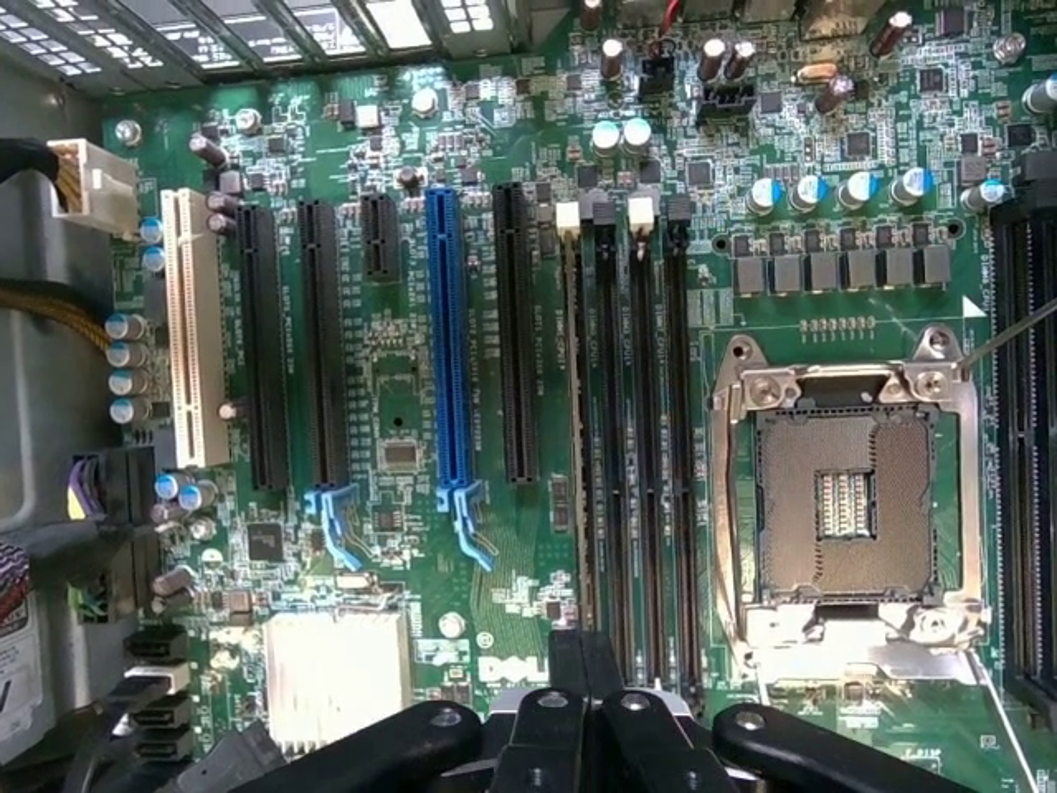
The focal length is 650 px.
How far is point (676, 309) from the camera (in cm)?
19.5
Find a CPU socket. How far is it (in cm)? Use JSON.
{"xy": [851, 496], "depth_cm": 19.4}
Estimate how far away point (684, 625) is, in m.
0.199
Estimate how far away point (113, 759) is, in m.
0.212
